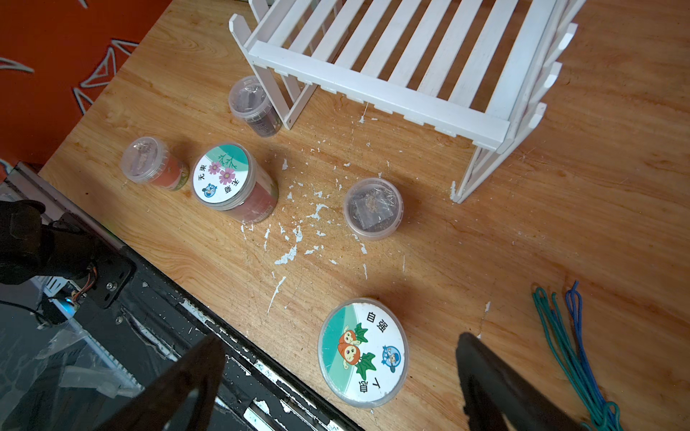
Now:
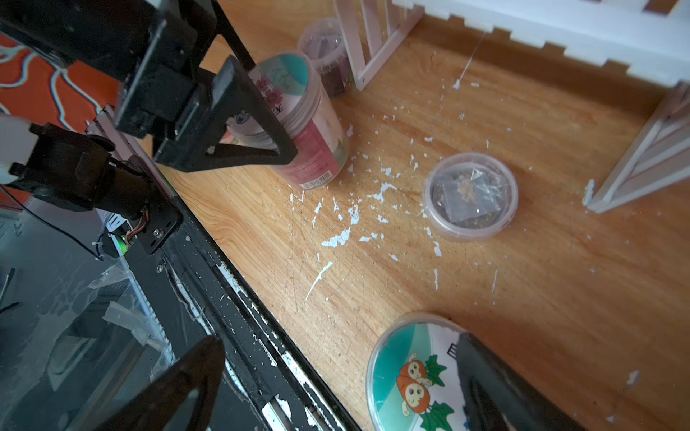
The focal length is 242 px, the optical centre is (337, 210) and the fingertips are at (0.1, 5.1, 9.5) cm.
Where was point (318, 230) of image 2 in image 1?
[270, 252]
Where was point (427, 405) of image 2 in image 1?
[358, 357]
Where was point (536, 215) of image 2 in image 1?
[424, 211]
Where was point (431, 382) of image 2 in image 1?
[359, 342]
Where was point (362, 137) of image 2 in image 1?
[295, 168]
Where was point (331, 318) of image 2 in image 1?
[291, 322]
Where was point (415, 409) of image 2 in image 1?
[352, 362]
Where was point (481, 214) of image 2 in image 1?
[382, 220]
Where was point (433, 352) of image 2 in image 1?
[358, 321]
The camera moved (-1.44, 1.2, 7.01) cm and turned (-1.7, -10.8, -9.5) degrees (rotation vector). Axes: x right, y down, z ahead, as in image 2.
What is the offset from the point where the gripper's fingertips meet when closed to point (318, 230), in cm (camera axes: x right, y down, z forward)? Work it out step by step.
In image 1: (270, 252)
Lens distortion: small
Corrected for the turn = (270, 252) rotated by (1.7, 10.8, 9.5) degrees = (312, 236)
Parallax in x = 312 − 318 = -6 px, too small to triangulate
Estimated depth ≈ 29.8 cm
Right of the camera ≈ -2.4 cm
Down from the camera ≈ 2.3 cm
From the fingertips = (right, down, depth) − fingertips = (-2.4, 2.3, 29.8) − (0.1, 5.1, 9.5) = (-2.5, -2.8, 20.3) cm
Is that point where the fingertips would close? no
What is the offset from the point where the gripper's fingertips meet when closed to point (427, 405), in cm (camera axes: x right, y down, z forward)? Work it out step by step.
In image 1: (358, 357)
Lens distortion: small
Corrected for the turn = (358, 357) rotated by (1.7, 10.8, 9.5) degrees = (380, 356)
Parallax in y = 356 − 405 = -49 px
Pixels from centre = 356 − 210 = 146 px
Depth = (focal length × move down − pixels from centre × move ahead) / parallax = (242 × 1.2 − 146 × 7.01) / (-49) = (290.4 − 1023.46) / (-49) = -733.06 / (-49) = 15.0 cm
Right of the camera ≈ 5.6 cm
Down from the camera ≈ 11.4 cm
From the fingertips = (right, down, depth) − fingertips = (5.6, 11.4, 15.0) − (0.1, 5.1, 9.5) = (5.5, 6.3, 5.5) cm
Is that point where the fingertips would close? no
